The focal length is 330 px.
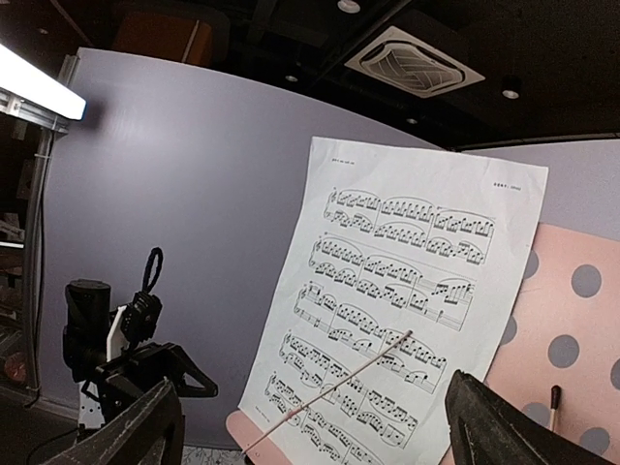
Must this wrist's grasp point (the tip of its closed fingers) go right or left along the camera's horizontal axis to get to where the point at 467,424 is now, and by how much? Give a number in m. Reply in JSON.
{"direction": "right", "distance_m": 0.044}

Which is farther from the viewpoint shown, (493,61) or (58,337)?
(493,61)

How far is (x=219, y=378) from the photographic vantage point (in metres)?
0.766

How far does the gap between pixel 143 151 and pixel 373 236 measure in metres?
0.607

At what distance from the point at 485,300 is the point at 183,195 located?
2.154ft

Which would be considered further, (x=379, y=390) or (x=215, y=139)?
(x=215, y=139)

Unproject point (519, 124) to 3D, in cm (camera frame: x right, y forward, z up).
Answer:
(263.9, 346.5, 134.1)

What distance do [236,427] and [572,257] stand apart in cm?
33.1

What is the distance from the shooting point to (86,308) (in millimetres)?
319

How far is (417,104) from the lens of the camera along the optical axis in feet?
11.808

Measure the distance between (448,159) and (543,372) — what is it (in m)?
0.167

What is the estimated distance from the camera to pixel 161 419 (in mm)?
77

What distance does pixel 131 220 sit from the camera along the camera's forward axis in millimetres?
666

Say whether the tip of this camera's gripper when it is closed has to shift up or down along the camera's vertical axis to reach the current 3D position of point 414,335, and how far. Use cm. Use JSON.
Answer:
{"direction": "down", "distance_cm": 2.2}

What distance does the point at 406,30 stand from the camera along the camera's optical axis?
209.4cm

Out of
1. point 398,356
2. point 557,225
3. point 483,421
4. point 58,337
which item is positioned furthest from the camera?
point 58,337

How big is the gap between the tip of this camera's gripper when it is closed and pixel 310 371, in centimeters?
19.2

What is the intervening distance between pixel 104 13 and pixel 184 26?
3.250 feet

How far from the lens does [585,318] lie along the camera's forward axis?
0.139 m

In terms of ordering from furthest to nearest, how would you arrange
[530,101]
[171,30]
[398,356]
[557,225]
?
[530,101] > [171,30] > [557,225] > [398,356]

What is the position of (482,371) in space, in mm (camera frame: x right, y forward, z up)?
(107, 175, -88)

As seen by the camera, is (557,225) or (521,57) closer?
(557,225)

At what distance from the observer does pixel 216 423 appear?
78.3cm

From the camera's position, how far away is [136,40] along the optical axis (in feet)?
7.006

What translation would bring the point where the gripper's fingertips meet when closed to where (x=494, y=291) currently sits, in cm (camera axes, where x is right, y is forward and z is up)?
(11.5, 9.2, 1.4)

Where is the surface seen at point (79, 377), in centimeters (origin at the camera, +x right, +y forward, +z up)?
(-28.4, 30.9, -18.0)

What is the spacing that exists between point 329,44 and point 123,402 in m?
3.404
